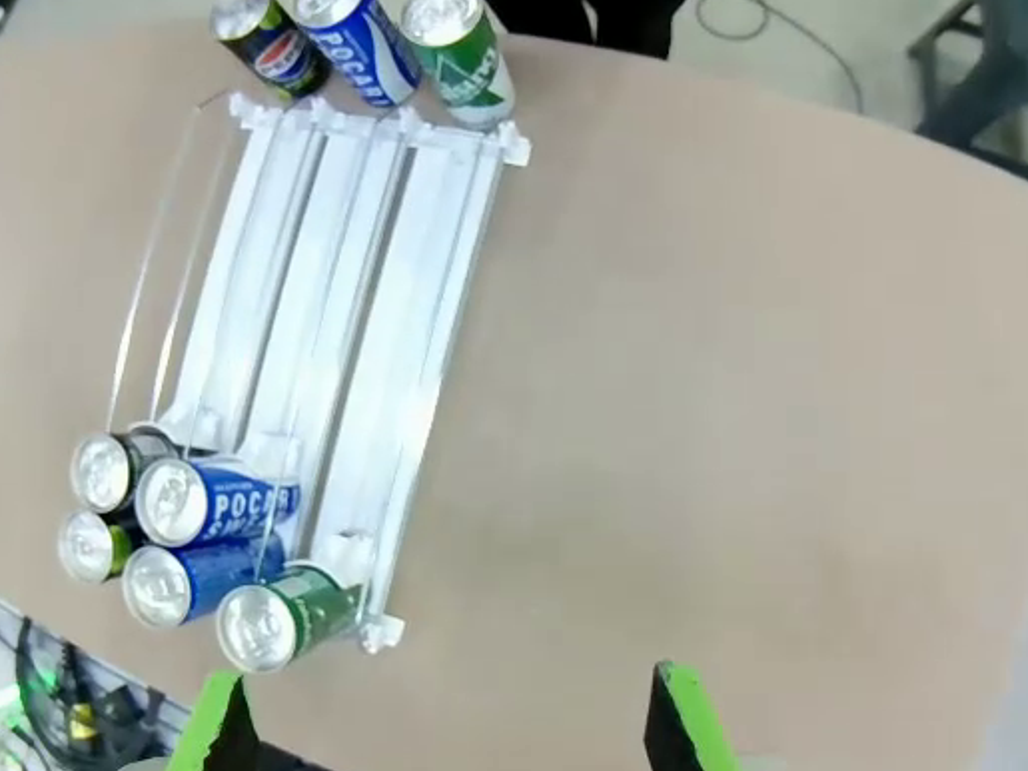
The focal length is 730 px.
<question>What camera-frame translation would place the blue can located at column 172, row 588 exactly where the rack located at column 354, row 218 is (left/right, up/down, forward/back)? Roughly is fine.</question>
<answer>right by 9 cm, up by 26 cm, forward by 12 cm</answer>
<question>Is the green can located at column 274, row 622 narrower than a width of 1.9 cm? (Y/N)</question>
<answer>N</answer>
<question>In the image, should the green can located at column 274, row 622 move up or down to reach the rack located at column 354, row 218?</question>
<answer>up</answer>
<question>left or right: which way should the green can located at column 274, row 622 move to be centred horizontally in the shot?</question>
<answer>right</answer>
